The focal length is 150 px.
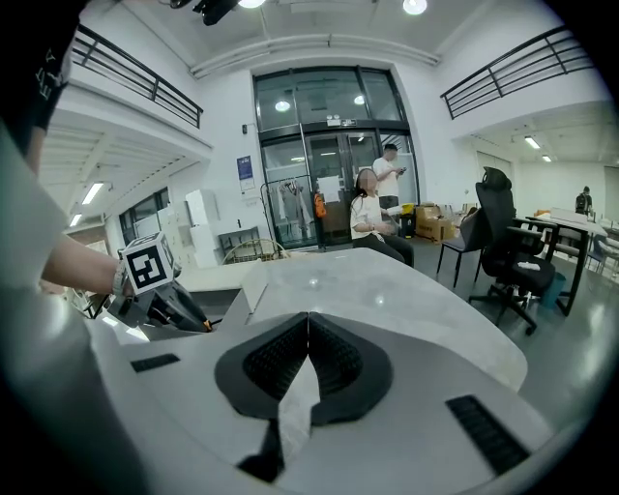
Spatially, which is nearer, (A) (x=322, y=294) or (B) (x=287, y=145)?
(A) (x=322, y=294)

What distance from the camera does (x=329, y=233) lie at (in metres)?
3.146

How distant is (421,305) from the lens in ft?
0.738

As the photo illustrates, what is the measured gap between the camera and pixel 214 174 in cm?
251.6

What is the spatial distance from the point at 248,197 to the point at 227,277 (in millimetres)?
2716

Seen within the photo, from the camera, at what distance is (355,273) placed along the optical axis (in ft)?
1.349

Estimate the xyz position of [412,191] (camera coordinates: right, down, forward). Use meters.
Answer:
(2.407, -1.206, 2.984)

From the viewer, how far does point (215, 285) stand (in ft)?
0.953

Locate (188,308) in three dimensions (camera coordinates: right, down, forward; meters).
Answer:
(-0.228, 0.123, 0.211)

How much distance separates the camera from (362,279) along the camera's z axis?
368 millimetres

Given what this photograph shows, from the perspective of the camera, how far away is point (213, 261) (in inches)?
95.65

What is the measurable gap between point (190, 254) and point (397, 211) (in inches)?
140.40

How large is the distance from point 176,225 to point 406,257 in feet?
12.303

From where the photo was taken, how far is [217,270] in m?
0.393

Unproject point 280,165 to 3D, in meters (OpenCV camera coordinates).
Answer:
(-0.645, -1.590, 2.800)

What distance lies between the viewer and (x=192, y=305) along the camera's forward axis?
227 mm

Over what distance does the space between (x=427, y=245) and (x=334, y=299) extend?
2957 millimetres

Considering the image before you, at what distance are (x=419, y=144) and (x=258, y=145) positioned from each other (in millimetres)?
3451

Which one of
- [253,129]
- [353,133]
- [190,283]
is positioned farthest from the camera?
[353,133]

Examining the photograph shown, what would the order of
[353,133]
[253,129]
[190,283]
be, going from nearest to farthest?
1. [190,283]
2. [253,129]
3. [353,133]

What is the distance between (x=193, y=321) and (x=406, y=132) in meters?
4.423

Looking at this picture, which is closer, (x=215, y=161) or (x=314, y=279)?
(x=314, y=279)

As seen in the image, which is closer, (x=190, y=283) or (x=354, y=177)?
(x=190, y=283)
